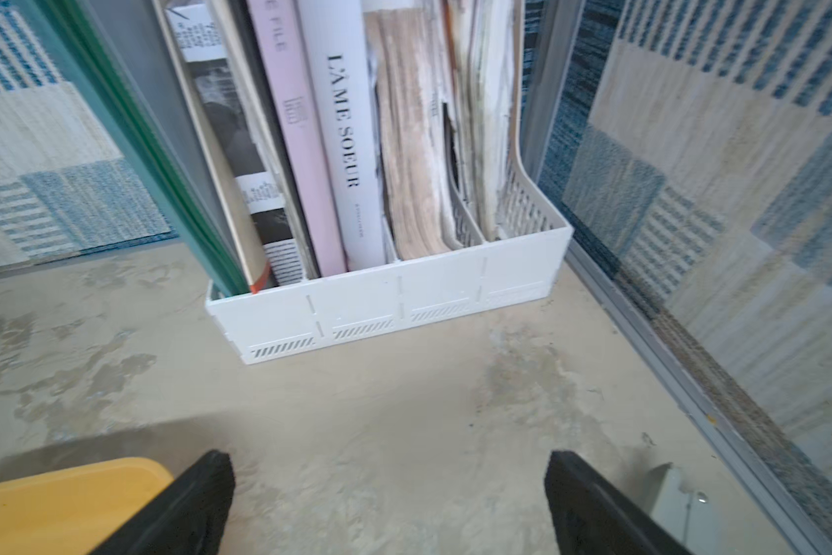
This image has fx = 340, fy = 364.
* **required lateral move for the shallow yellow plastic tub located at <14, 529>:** Left.
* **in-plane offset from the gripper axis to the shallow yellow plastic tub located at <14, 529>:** Left: 27.9 centimeters, then down: 17.8 centimeters.
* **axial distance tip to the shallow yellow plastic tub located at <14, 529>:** 8.0 centimeters.
